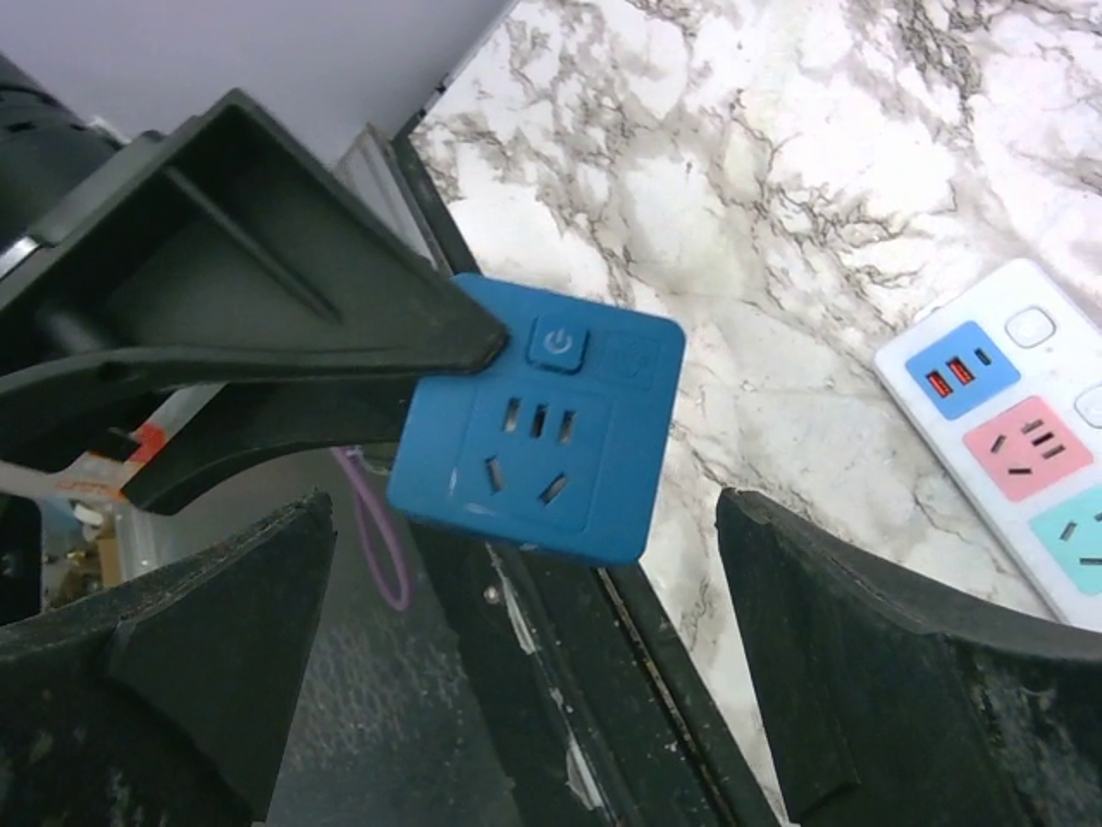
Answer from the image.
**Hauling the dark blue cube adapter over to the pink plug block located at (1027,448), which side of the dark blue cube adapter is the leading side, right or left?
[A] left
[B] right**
B

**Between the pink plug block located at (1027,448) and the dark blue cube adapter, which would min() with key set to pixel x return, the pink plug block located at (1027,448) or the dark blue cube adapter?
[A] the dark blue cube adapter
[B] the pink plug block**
A

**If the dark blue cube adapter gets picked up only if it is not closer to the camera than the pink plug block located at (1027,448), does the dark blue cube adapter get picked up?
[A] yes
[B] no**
B

